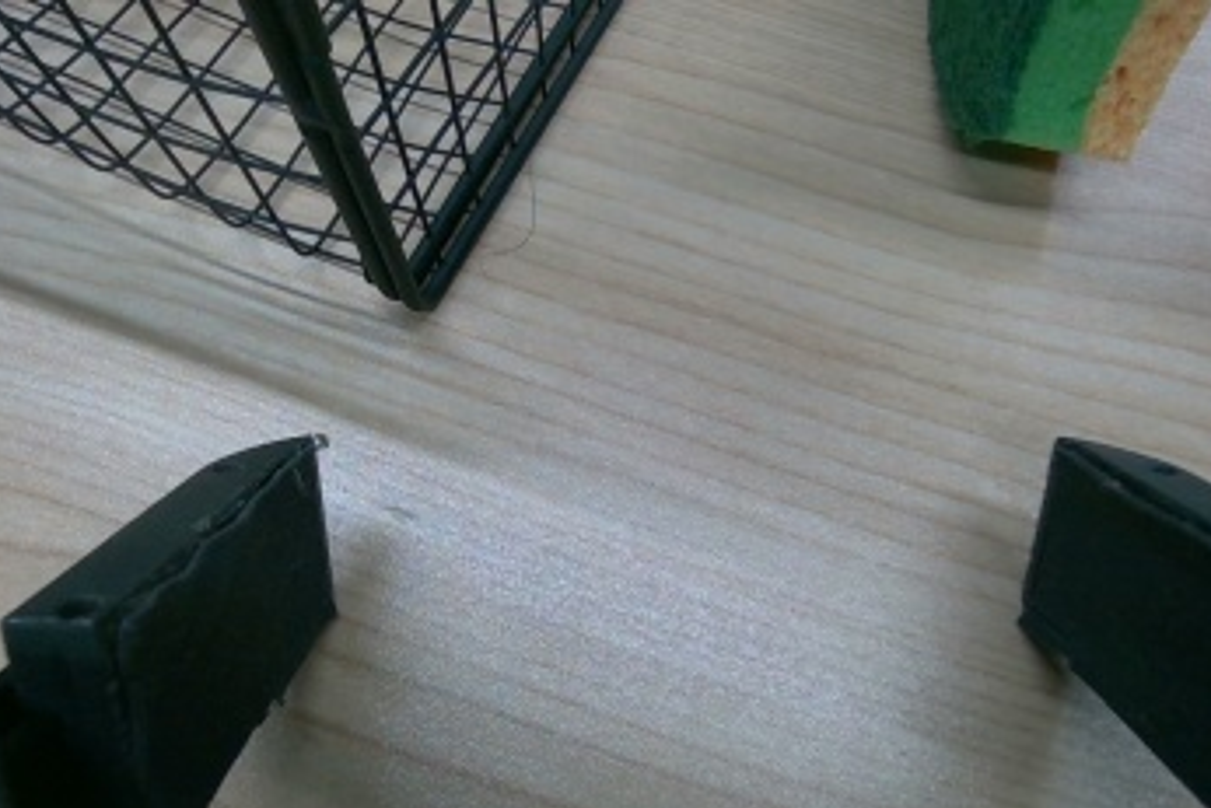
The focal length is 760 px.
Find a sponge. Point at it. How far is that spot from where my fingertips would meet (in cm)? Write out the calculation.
Where the fingertips would meet: pixel (671, 463), depth: about 11.2 cm
Sponge: pixel (1051, 64), depth: about 10.9 cm
Ahead = object depth - fingertip depth = 10.9 - 11.2 = -0.3 cm
Right of the fingertips: about 5.5 cm
Down from the fingertips: about -5.8 cm
Total distance = sqrt(ahead^2 + right^2 + down^2) = sqrt((-0.3)^2 + 5.5^2 + (-5.8)^2) = 8.0 cm
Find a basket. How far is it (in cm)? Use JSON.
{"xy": [337, 120], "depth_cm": 8.1}
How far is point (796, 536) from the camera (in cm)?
10.2
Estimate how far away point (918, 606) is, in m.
0.098
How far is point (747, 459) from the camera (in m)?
0.107
